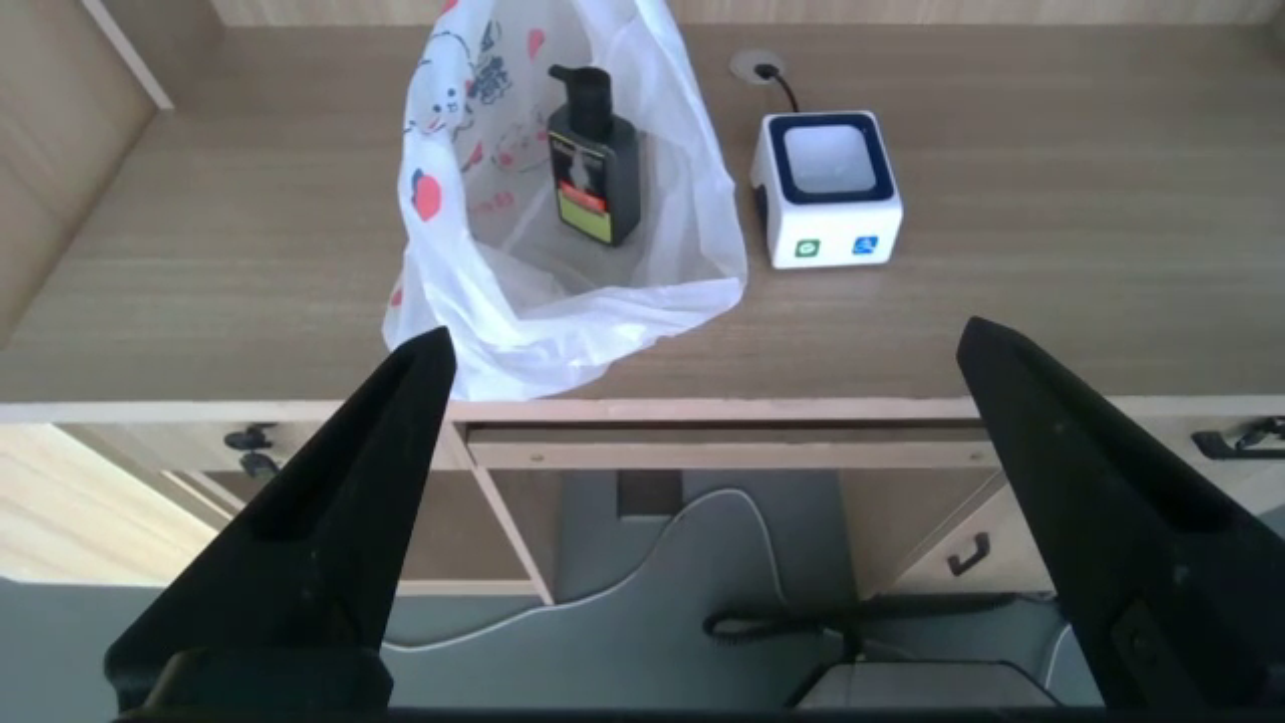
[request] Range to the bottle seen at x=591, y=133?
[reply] 0.469 m
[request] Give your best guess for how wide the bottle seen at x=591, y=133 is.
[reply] 0.064 m
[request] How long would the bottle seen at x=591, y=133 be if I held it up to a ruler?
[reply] 0.134 m
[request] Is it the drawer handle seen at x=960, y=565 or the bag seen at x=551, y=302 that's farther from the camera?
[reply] The drawer handle
